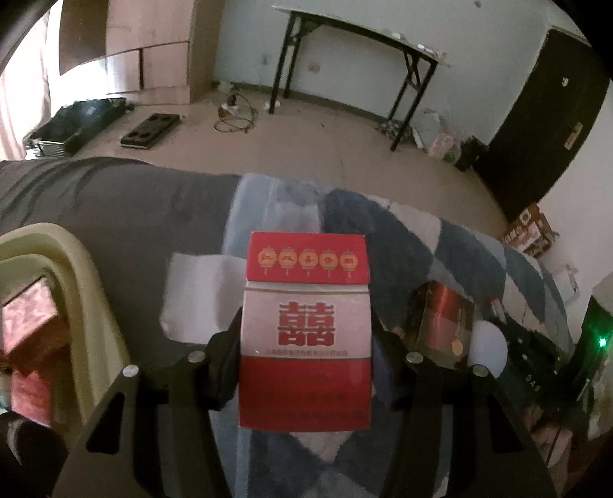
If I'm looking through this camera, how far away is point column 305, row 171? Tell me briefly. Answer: Somewhere near 109.9 cm.
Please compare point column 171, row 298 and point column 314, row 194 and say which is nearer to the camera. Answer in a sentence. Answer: Point column 171, row 298 is in front.
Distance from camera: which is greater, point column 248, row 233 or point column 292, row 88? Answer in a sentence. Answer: I'd go with point column 292, row 88.
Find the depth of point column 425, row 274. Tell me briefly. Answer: Close to 20.6 cm.
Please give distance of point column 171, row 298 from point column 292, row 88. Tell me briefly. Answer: approx 197.6 cm
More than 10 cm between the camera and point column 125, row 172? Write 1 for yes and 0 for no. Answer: 1
